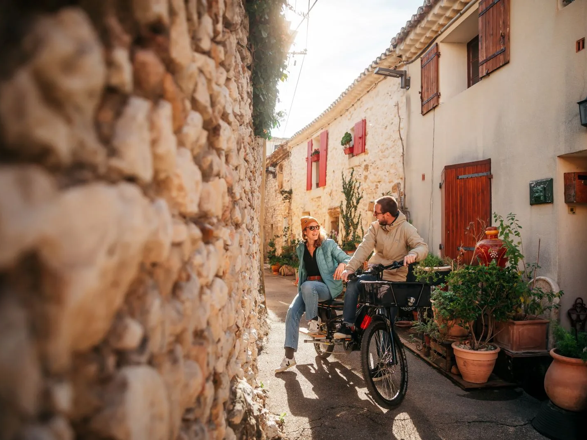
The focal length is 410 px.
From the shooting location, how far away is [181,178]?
4.07 ft

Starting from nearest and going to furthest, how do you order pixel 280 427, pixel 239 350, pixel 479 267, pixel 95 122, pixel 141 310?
pixel 95 122 < pixel 141 310 < pixel 239 350 < pixel 280 427 < pixel 479 267

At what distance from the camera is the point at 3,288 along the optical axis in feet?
2.19

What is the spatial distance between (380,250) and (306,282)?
874 mm

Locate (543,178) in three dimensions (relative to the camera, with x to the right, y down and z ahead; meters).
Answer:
(2.86, -0.47, 4.59)

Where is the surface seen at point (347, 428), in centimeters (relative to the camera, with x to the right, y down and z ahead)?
(40, 157, 305)

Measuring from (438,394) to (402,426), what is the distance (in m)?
0.86

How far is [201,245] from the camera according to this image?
1.51 m

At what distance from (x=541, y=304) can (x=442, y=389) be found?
4.90 feet

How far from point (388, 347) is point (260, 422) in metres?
1.37

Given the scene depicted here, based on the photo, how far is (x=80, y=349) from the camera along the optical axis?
816 millimetres

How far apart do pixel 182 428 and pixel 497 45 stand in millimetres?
5947

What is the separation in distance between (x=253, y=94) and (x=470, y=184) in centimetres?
386

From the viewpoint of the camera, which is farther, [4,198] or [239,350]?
[239,350]

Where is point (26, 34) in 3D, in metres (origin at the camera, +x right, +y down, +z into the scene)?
(-0.45, -0.32, 0.70)

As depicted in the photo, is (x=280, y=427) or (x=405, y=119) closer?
(x=280, y=427)

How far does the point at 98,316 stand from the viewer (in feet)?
2.76

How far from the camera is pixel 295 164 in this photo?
15.8 metres

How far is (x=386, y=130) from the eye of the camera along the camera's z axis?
8.72m

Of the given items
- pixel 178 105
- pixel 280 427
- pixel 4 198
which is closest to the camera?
pixel 4 198

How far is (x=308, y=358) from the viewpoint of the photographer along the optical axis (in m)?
4.80

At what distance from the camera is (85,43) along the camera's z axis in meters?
0.78

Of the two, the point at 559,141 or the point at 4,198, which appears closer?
the point at 4,198
